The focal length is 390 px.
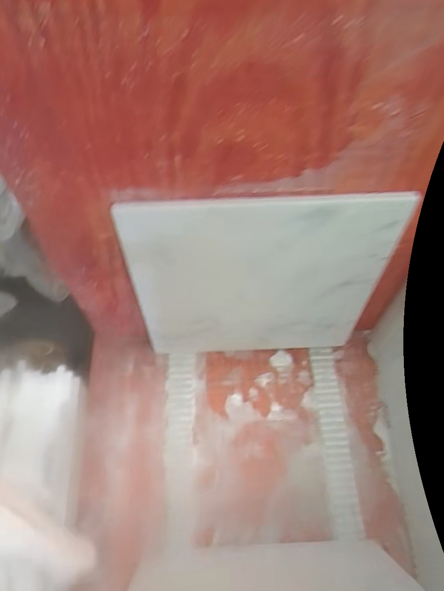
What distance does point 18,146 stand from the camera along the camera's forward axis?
33.1 centimetres

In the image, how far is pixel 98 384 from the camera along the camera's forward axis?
0.613m

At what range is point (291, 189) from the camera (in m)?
0.387

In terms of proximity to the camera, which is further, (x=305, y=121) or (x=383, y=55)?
(x=305, y=121)

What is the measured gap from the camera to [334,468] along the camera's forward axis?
56.4 cm

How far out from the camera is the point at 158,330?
0.569 meters

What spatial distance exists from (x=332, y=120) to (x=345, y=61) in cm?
4.6

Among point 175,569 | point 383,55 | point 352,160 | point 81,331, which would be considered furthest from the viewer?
point 81,331

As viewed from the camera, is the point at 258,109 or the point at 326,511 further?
the point at 326,511

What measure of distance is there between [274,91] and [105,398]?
19.27 inches

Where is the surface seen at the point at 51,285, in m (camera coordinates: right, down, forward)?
(-0.354, -0.021, 0.818)

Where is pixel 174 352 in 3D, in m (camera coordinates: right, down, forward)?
(-0.075, 0.090, 0.625)

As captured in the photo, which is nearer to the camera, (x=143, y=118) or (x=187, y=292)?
(x=143, y=118)

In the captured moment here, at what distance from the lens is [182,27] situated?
26.5cm

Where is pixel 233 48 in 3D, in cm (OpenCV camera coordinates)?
(0.8, -17.6, 28.0)

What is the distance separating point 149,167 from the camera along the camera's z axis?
359 mm

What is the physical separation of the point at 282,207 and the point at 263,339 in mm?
260

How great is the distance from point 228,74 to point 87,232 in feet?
0.718

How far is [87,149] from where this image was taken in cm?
34.1

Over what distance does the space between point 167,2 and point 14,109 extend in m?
0.142

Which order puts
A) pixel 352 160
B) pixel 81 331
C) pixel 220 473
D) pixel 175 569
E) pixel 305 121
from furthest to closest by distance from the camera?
pixel 81 331, pixel 220 473, pixel 175 569, pixel 352 160, pixel 305 121

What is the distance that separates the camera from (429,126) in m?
0.338

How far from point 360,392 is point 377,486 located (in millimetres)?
131
